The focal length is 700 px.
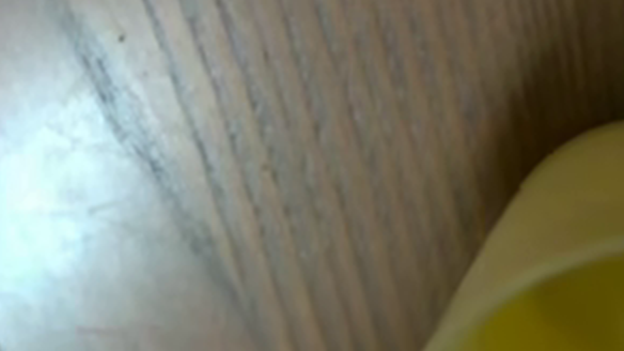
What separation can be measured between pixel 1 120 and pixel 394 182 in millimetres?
88

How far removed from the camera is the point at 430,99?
0.149 meters

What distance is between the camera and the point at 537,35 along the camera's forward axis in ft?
0.472

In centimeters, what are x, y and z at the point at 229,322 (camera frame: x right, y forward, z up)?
(-2.0, 16.7, -3.6)

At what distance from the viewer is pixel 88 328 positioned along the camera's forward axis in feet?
0.560

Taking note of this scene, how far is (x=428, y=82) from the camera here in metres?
0.148

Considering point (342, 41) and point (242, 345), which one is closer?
point (342, 41)

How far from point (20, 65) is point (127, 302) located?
0.059 metres

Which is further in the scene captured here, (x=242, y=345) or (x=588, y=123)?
(x=242, y=345)

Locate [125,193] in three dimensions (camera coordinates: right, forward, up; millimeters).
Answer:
(-42, 160, -4)

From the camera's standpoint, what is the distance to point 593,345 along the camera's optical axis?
0.150 metres

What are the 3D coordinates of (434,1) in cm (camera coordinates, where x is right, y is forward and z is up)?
(2.5, 14.4, 3.5)

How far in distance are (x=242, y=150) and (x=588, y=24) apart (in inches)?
3.06

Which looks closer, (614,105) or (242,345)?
(614,105)

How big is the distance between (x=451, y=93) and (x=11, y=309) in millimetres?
116

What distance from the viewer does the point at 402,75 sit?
5.84 inches

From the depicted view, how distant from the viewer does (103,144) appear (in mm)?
157

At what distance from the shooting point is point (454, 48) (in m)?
0.146

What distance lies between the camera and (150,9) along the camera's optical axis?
14.9 cm

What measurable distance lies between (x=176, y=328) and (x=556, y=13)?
112 millimetres
